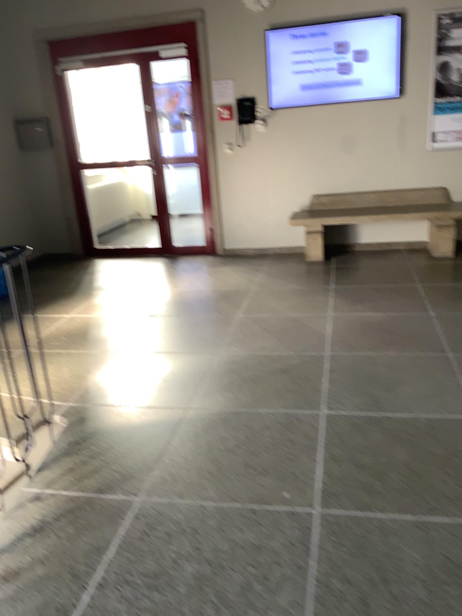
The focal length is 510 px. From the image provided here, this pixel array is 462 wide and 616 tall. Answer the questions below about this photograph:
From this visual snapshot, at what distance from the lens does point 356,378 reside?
9.13ft

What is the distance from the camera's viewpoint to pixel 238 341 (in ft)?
11.2

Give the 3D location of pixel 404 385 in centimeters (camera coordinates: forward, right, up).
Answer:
(268, 90, -41)

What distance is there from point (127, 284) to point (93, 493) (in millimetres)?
3026

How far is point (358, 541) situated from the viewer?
1706mm

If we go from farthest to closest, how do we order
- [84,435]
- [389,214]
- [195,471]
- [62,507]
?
[389,214] → [84,435] → [195,471] → [62,507]

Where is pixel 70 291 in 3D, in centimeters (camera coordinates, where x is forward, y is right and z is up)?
(481, -153, 14)

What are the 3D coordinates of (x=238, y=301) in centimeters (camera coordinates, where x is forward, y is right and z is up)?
(420, 5, 4)

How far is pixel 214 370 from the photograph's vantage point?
3043 mm

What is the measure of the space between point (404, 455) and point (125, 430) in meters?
1.29

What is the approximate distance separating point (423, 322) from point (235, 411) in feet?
5.26

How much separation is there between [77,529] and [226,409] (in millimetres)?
963

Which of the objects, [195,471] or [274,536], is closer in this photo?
[274,536]

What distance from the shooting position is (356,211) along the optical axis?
4973 mm

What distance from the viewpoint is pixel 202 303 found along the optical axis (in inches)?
166

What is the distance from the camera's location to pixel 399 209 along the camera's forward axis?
4895mm

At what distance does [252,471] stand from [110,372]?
1.31m

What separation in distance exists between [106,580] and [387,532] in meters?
0.95

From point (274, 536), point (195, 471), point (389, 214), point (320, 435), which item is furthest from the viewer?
point (389, 214)

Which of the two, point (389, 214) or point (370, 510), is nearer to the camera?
point (370, 510)

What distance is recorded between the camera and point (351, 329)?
3.42 meters

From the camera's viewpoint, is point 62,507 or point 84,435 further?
point 84,435

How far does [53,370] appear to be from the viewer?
3199 mm
